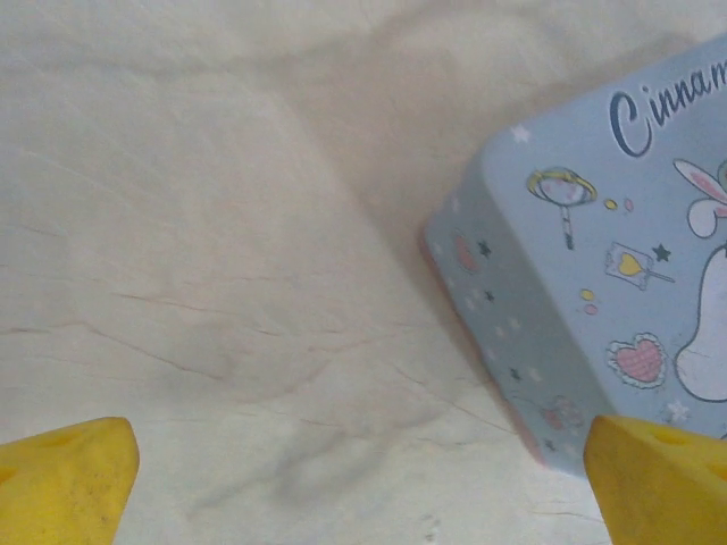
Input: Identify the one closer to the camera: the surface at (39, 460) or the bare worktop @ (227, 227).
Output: the surface at (39, 460)
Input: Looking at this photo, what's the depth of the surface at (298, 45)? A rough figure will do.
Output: 22 centimetres
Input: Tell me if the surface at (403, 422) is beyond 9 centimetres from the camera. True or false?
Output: true
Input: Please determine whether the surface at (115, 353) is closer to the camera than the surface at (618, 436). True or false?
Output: false
